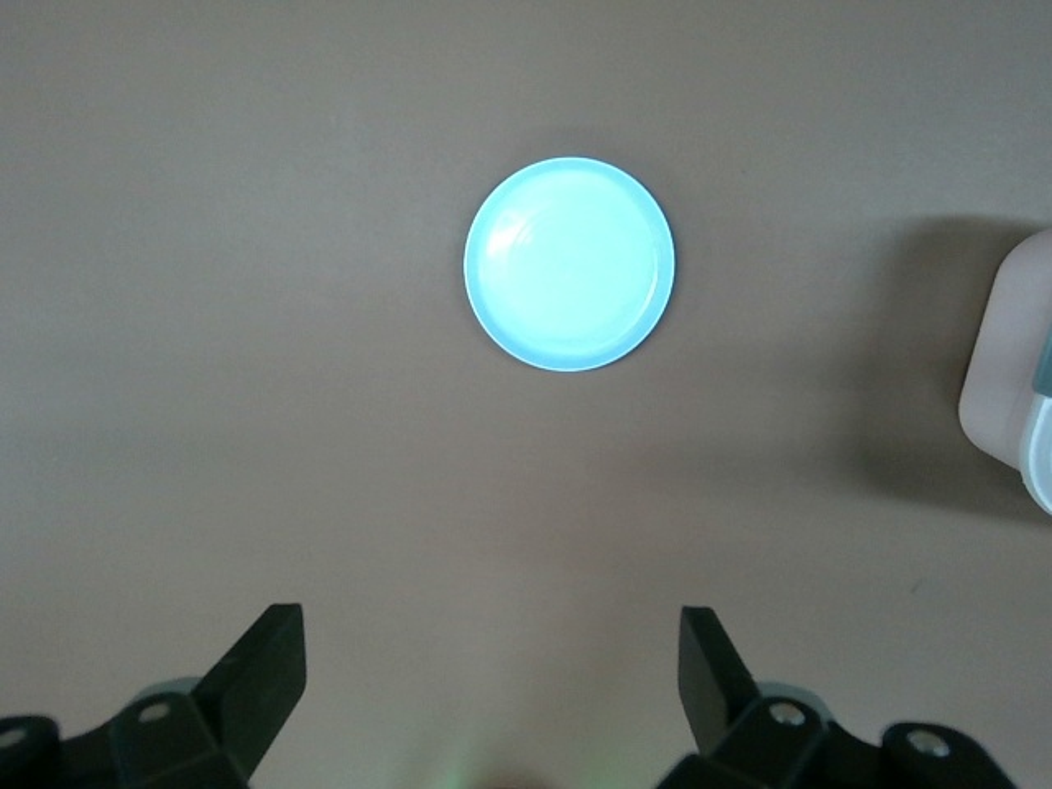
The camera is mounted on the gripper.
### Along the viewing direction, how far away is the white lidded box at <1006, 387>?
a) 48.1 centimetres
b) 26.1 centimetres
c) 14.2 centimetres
a

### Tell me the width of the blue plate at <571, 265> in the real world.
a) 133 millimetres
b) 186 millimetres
b

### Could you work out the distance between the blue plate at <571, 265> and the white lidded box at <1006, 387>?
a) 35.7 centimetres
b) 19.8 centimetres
a

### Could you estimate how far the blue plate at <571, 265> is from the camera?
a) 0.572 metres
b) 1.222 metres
a

